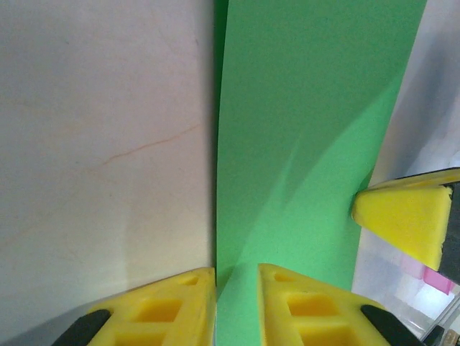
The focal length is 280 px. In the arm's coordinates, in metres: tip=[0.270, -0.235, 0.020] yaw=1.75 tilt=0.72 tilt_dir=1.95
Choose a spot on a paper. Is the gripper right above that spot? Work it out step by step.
Paper: at (309, 144)
Spot straight below the gripper: (230, 273)
Offset right in the image ≈ 0.038 m
Offset up in the image ≈ 0.039 m
Image right, in the arm's axes = (cos(yaw), sin(yaw)) = (cos(1.75), sin(1.75)) = (-0.178, 0.984)
Image up, in the arm's axes = (-sin(yaw), cos(yaw)) = (-0.984, -0.178)
Move = offset right × image right + offset up × image up = 0.038 × (-0.178, 0.984) + 0.039 × (-0.984, -0.178) = (-0.045, 0.030) m
Target = tip + move = (0.270, -0.235) + (-0.045, 0.030) = (0.225, -0.205) m
Length of the move = √((-0.045)² + 0.030²) = 0.054 m
Lined up (within 0.02 m)? 0.054 ≥ 0.02, so no
